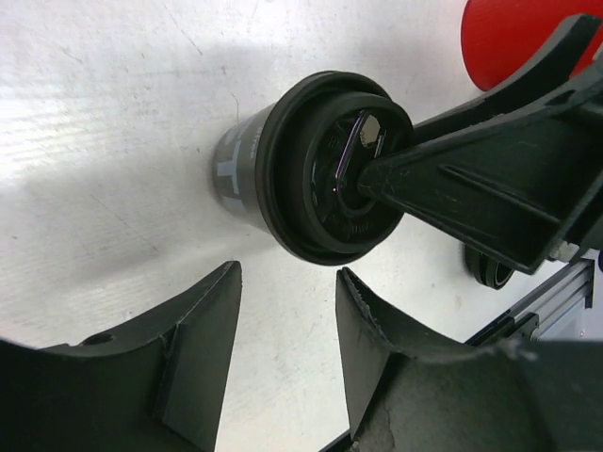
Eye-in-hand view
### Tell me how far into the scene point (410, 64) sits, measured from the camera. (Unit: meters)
0.328

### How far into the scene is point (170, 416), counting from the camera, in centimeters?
7.3

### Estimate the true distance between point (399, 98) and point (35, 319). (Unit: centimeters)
30.9

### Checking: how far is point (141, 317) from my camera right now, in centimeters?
8.9

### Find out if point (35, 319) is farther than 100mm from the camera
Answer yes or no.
Yes.

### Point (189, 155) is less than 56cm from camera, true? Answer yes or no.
Yes.

